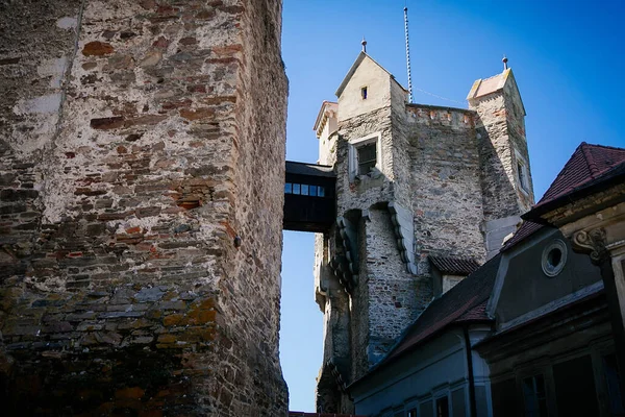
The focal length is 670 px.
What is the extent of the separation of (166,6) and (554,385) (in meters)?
7.58

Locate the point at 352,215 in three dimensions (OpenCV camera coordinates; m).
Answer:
(1.28, 0.22, 21.52)

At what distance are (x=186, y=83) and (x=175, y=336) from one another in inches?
112

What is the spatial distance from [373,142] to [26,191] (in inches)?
638

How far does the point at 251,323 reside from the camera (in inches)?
297

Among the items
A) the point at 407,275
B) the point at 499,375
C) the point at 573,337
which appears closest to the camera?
the point at 573,337

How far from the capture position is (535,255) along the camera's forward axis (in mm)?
10742

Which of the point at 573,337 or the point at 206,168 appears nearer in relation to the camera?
the point at 206,168

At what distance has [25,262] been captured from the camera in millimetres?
6805

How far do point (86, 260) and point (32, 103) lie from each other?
6.94 feet

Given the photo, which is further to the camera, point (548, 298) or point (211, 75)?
point (548, 298)

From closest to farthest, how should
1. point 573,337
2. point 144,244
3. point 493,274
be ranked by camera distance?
point 144,244, point 573,337, point 493,274

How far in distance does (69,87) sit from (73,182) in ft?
3.99

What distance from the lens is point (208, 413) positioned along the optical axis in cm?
589

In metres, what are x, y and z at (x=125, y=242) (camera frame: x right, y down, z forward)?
(-1.88, 0.34, 6.76)

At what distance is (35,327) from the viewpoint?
21.2ft

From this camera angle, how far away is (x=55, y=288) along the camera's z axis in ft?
21.7

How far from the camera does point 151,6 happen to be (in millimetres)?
7855

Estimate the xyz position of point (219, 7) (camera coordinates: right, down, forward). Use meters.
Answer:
(-1.07, -2.30, 7.72)

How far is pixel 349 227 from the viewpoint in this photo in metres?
21.5

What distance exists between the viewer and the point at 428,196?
22.0m

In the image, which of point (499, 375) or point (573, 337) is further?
point (499, 375)

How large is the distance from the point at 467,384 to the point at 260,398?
5.47m
